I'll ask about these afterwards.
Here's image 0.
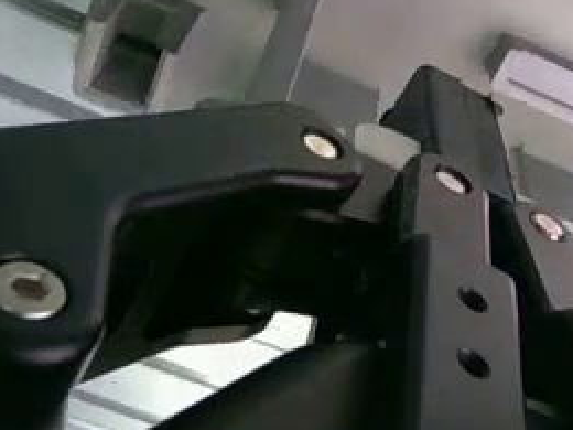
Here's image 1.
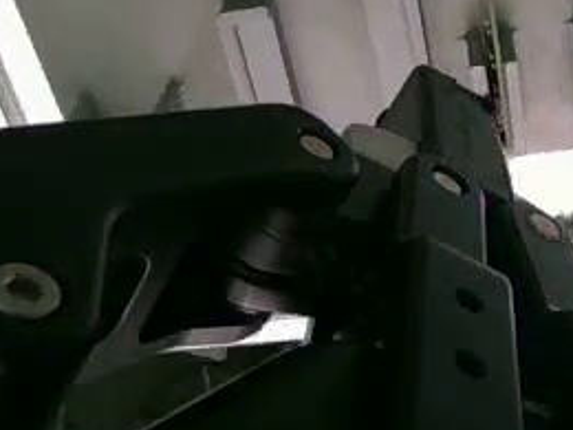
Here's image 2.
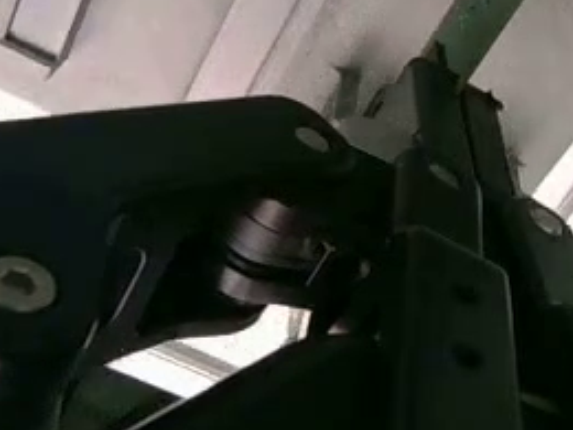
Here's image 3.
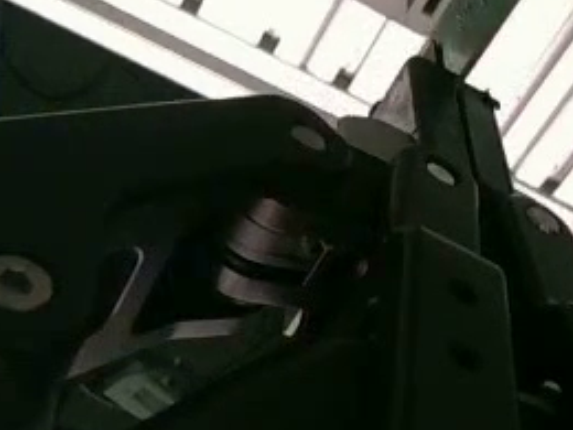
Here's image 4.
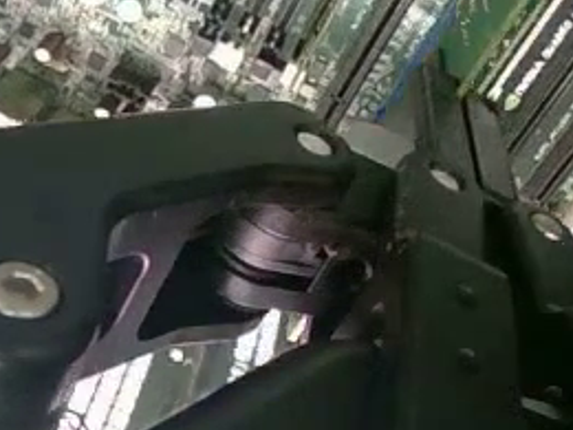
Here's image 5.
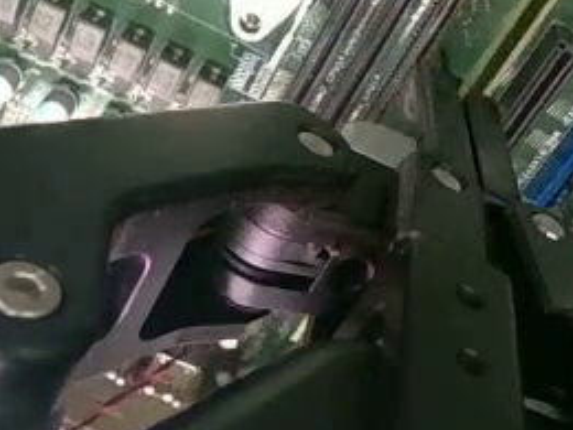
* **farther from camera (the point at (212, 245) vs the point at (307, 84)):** the point at (307, 84)
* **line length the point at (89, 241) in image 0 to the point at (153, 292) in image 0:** 2.3 cm
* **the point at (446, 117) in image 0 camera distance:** 15.0 cm
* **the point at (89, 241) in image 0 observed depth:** 8.4 cm
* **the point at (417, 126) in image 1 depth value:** 14.7 cm
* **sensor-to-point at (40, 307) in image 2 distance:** 7.6 cm
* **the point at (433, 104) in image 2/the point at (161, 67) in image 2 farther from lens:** the point at (161, 67) in image 2
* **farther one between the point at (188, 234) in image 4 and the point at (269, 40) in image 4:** the point at (269, 40) in image 4
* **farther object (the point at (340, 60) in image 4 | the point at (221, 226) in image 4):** the point at (340, 60) in image 4
